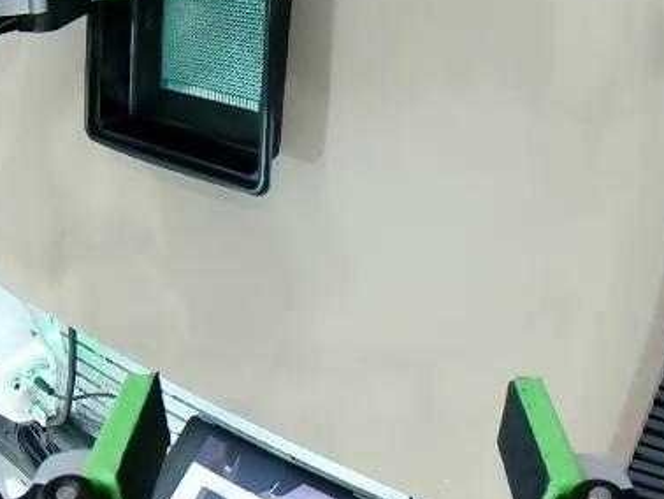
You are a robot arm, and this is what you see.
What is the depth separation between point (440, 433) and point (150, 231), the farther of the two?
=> 7.0 centimeters
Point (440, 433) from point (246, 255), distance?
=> 15.3 centimeters
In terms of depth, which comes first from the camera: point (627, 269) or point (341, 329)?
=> point (627, 269)
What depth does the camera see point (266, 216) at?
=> 35.3 centimeters
